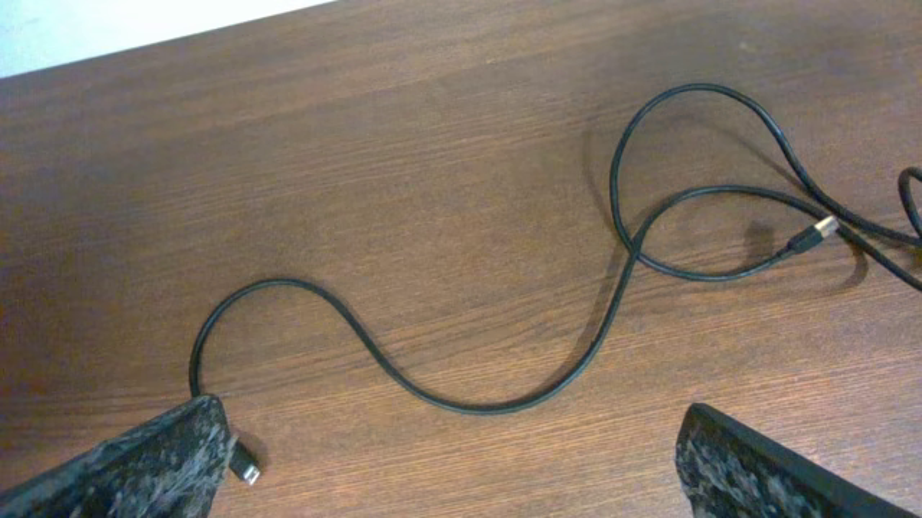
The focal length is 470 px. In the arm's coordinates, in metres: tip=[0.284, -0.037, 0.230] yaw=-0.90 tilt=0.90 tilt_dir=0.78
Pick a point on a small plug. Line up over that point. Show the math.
Small plug: pixel (824, 229)
Spot straight below the gripper: (504, 462)
Gap right in the image: about 0.235 m
Gap up in the image: about 0.154 m
Image right, in the arm's axes = (cos(yaw), sin(yaw)) = (cos(-0.90), sin(-0.90)) = (0.622, -0.783)
Image up, in the arm's axes = (-sin(yaw), cos(yaw)) = (0.783, 0.622)
Move = gap right * image right + gap up * image up = 0.235 * (0.622, -0.783) + 0.154 * (0.783, 0.622) = (0.267, -0.088) m
Goal = tip + move = (0.284, -0.037) + (0.267, -0.088) = (0.551, -0.125) m
Distance to move = sqrt(0.267^2 + (-0.088)^2) = 0.281 m
Lined up before moving (within 0.02 m)? 0.281 >= 0.02, so no
